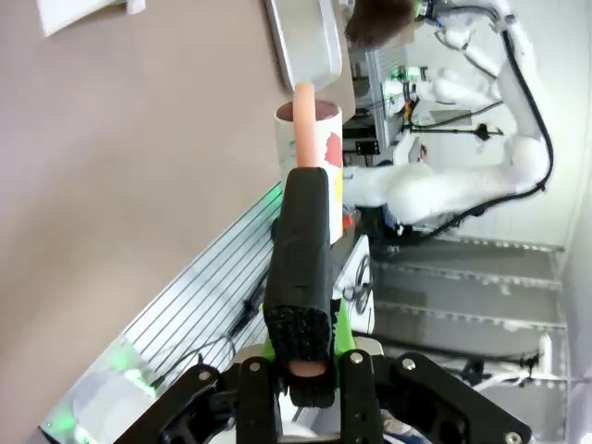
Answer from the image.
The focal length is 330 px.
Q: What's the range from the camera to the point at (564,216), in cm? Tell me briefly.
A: From the viewpoint of this photo, the point at (564,216) is 333 centimeters away.
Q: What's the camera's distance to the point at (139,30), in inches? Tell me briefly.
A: The distance between the lens and the point at (139,30) is 13 inches.
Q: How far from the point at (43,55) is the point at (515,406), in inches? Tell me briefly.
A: As the crow flies, the point at (515,406) to the point at (43,55) is 134 inches.
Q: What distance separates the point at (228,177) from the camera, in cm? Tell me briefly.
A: The point at (228,177) lies at roughly 53 centimeters from the camera.
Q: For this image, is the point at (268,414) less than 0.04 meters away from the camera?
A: No.
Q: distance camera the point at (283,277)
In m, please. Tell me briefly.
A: From where the picture was taken, the point at (283,277) is about 0.11 meters away.
